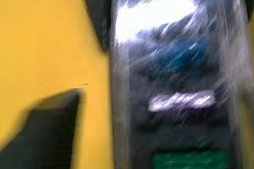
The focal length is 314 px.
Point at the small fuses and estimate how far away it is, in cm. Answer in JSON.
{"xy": [190, 161], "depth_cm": 9.5}
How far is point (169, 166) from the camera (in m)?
0.10
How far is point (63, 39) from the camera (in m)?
0.14
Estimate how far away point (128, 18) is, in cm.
11.0
